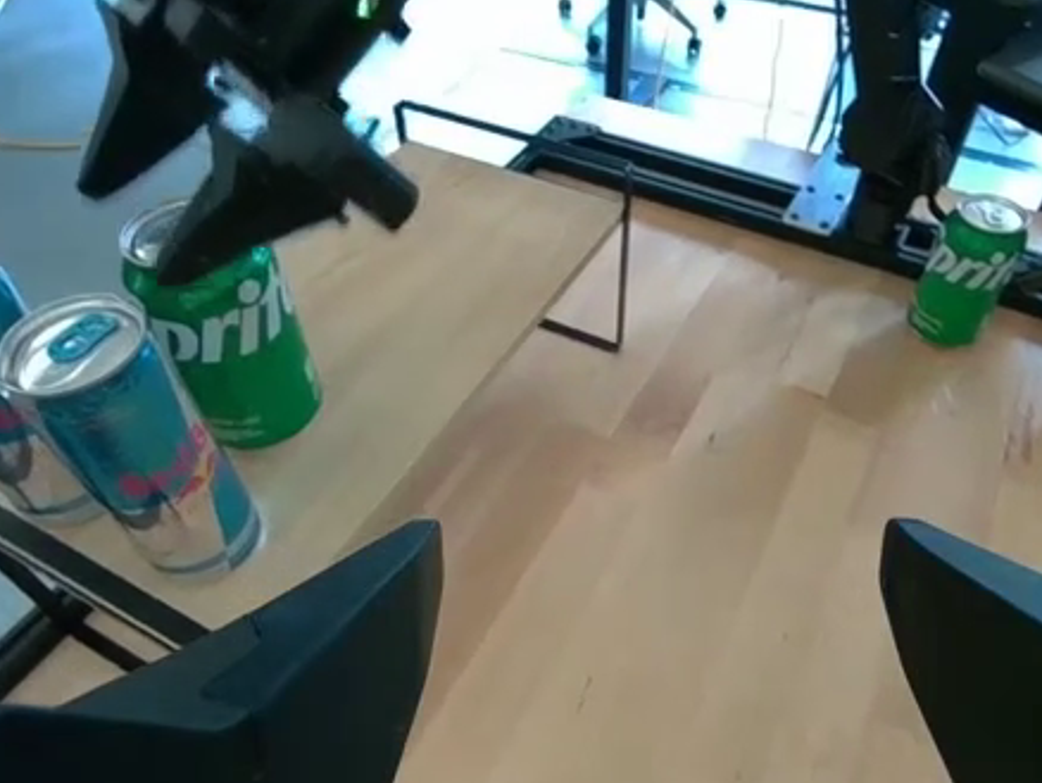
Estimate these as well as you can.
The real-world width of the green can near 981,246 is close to 6.0 centimetres.
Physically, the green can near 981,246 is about 12.5 centimetres in length.
